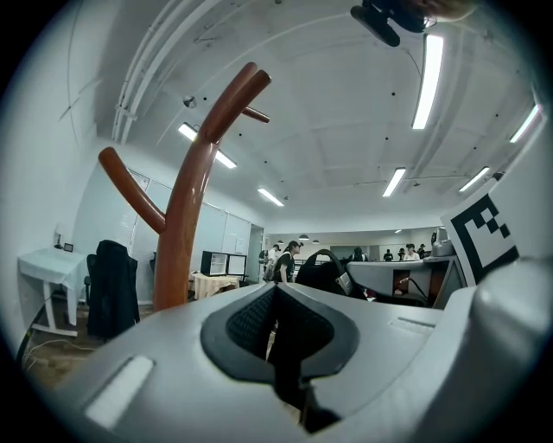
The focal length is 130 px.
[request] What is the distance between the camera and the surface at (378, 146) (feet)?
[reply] 7.5 ft
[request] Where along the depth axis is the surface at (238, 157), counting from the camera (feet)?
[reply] 10.2 ft
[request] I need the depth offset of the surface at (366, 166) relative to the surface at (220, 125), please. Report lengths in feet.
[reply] 9.4 ft
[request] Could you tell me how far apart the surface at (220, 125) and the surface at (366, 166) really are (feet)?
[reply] 13.2 ft
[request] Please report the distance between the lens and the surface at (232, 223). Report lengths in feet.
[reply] 12.1 ft
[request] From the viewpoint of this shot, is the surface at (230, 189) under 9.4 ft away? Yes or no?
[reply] no
